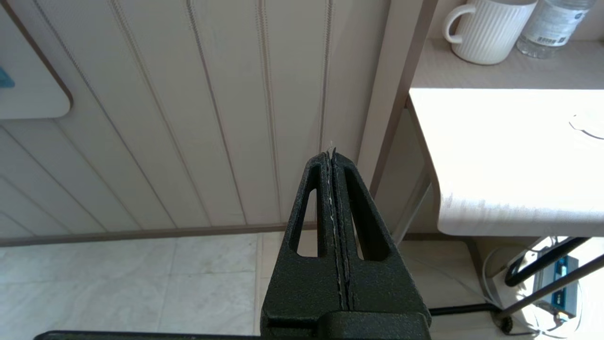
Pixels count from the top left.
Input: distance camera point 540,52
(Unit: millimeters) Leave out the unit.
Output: 536
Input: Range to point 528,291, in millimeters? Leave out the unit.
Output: 1019
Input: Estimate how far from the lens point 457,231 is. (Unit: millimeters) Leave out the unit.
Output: 377
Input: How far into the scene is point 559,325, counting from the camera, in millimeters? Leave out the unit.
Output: 973
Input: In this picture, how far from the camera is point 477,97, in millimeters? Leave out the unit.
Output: 462
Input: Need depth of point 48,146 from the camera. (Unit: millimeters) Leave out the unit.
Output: 765
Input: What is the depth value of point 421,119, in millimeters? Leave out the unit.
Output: 425
